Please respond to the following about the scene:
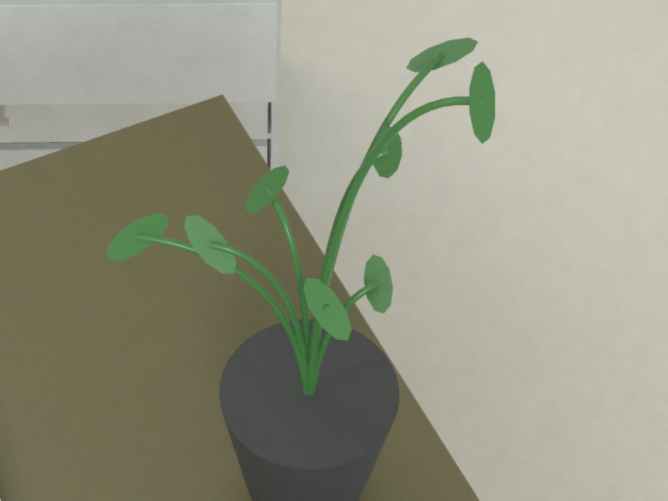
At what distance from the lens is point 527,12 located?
2728 millimetres

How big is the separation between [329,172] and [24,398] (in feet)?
4.50

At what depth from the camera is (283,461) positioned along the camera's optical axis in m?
1.06

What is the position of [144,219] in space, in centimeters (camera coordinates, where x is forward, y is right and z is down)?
(100.0, -9.8, -1.6)

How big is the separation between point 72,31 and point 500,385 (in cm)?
74.3

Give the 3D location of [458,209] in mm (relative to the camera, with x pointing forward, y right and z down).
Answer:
(2502, 161, -53)

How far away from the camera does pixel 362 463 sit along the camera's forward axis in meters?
1.07

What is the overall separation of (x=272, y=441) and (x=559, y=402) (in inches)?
50.92

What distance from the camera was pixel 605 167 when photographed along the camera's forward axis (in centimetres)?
255.5

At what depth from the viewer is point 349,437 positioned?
1070 mm

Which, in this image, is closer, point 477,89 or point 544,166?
point 477,89

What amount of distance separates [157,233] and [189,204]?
0.947 ft

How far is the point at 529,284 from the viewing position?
2.43m

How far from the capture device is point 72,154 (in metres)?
1.31

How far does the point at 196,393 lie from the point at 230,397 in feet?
0.37

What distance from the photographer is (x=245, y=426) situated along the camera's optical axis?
3.517 ft

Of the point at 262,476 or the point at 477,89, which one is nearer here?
the point at 477,89

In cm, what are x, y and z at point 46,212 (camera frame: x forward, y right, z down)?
(127.7, -18.9, -2.5)

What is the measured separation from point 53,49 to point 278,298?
735mm

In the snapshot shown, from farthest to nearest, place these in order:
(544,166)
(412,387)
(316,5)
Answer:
(316,5) → (544,166) → (412,387)

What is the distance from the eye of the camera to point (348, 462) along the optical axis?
41.73 inches

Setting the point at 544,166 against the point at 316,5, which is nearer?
the point at 544,166

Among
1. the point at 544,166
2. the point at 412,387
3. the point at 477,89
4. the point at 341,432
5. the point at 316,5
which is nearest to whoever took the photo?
the point at 477,89
